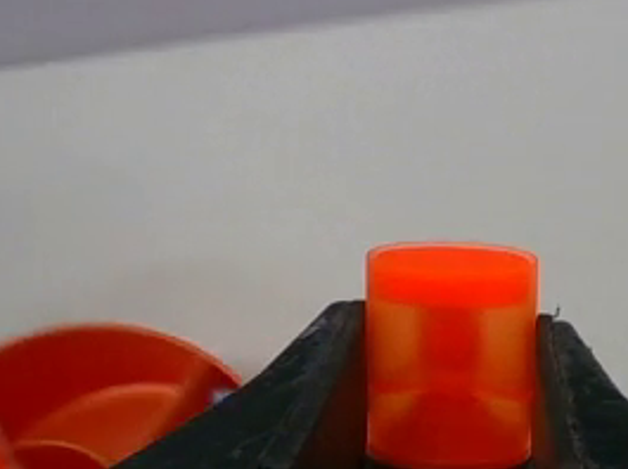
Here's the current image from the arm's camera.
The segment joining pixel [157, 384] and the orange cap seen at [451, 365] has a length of 214 mm.
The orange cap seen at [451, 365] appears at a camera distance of 131 mm.
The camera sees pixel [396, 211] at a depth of 417 mm.
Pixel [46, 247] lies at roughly 439 mm from the camera.
